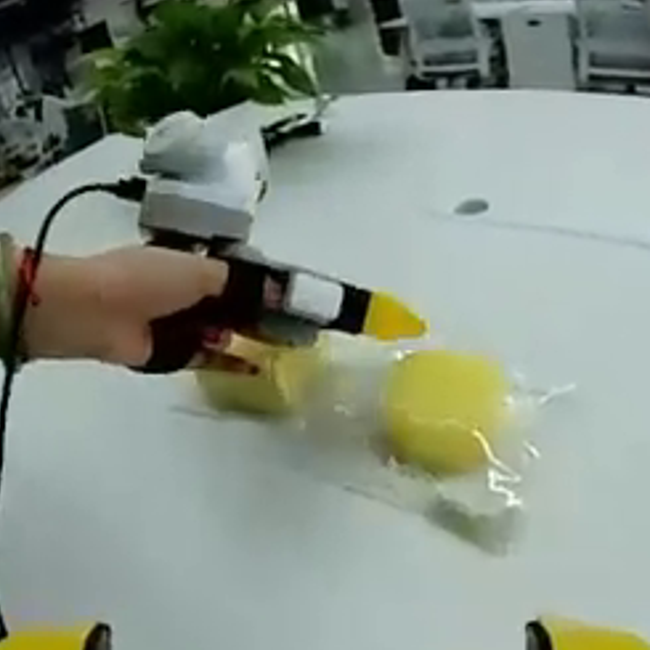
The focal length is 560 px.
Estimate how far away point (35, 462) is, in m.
0.45
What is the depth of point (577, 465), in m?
0.31
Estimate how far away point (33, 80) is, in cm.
480.0
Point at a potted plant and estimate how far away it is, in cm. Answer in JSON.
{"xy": [202, 59], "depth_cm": 71.8}
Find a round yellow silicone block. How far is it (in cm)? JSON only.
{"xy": [447, 399], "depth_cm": 32.3}
